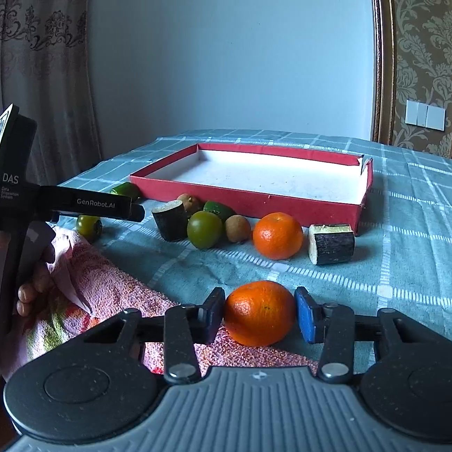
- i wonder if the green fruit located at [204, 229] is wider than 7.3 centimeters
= No
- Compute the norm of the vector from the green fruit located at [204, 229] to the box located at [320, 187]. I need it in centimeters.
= 19.5
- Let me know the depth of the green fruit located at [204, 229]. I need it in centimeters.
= 23.0
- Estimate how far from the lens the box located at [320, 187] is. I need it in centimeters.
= 35.7
